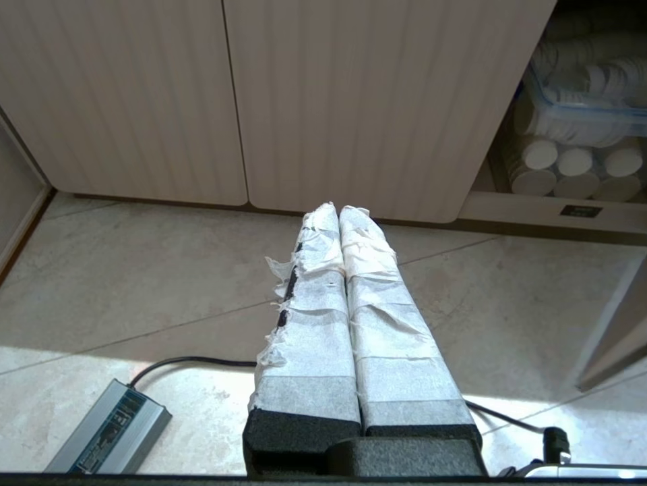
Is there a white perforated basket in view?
No
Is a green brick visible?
No
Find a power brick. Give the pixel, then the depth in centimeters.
(109, 439), 63.5 cm
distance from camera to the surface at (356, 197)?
I'd estimate 88.0 cm.
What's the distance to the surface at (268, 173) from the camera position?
Looks like 84.6 cm.
